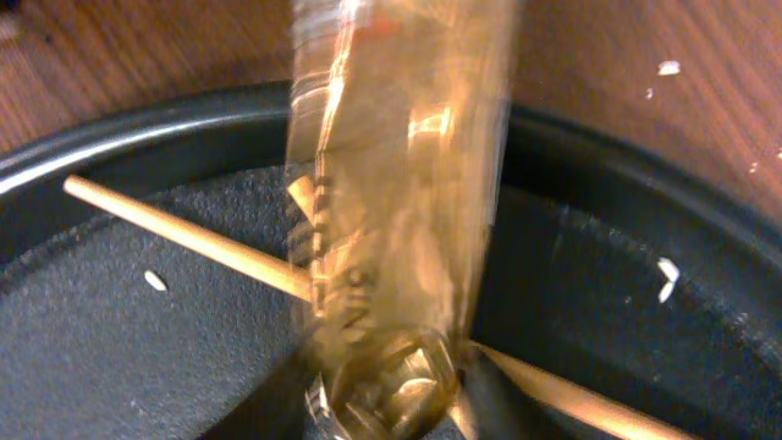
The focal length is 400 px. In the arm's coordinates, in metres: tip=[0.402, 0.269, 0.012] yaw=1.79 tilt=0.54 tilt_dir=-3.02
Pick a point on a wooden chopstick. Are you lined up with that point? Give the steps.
Wooden chopstick: at (584, 405)
Going straight down, the gripper lands at: (386, 364)
Error right in the picture: about 0.054 m
Error up in the picture: about -0.014 m
Picture right, in the arm's axes = (cos(yaw), sin(yaw)) = (cos(1.79), sin(1.79)) = (-0.217, 0.976)
Picture up, in the arm's axes = (-sin(yaw), cos(yaw)) = (-0.976, -0.217)
Move = error right * picture right + error up * picture up = 0.054 * (-0.217, 0.976) + (-0.014) * (-0.976, -0.217) = (0.002, 0.056) m
Target = tip + move = (0.402, 0.269) + (0.002, 0.056) = (0.404, 0.325) m
Distance to move = sqrt(0.002^2 + 0.056^2) = 0.056 m
Lined up (within 0.02 m)? 0.056 >= 0.02, so no
